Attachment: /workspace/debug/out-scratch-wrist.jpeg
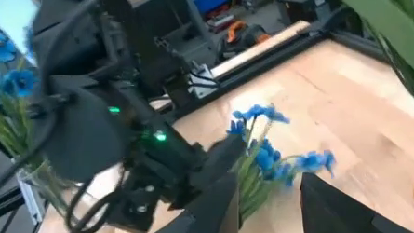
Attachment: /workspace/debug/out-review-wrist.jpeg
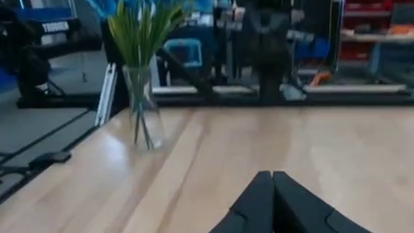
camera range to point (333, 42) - 413.5 cm
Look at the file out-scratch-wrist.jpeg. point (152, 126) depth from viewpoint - 29.0 cm
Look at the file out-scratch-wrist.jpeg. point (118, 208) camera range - 26.9 cm
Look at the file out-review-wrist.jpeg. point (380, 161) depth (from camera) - 43.5 cm
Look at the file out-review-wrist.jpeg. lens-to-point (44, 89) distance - 81.4 cm
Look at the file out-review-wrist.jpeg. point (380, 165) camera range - 42.4 cm
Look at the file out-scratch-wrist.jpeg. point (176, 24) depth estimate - 360.0 cm
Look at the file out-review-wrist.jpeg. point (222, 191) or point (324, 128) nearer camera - point (222, 191)
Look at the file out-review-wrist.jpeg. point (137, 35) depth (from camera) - 47.3 cm
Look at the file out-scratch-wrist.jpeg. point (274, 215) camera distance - 36.5 cm
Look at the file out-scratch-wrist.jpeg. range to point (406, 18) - 13.4 cm
